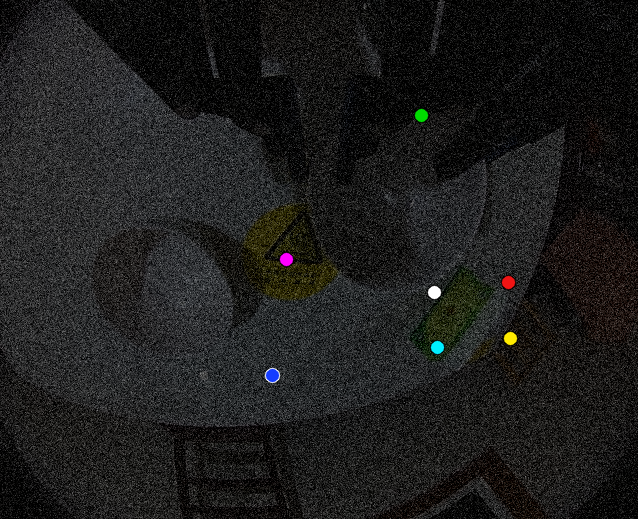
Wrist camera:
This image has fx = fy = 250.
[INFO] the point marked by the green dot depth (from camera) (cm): 7
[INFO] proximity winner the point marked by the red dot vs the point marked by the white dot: point marked by the white dot
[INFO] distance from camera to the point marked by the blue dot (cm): 28
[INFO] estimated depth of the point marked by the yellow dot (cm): 96
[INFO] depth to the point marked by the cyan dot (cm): 28
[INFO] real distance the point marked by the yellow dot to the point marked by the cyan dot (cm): 115
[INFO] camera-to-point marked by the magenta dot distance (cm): 22
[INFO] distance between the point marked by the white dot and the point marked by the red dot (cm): 24
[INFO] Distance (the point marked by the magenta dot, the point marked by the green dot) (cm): 18
